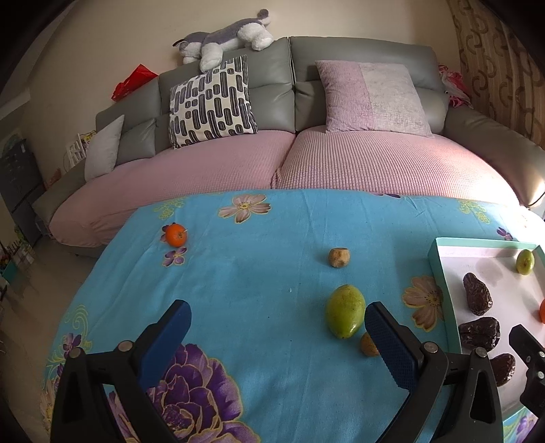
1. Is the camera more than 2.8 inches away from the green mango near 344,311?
Yes
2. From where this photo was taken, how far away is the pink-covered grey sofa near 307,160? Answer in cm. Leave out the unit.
47.6
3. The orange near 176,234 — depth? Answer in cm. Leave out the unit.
29.1
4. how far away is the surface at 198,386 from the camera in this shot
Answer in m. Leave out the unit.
0.151
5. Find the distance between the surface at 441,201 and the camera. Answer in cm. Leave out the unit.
29.2
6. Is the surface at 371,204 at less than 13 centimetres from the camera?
No
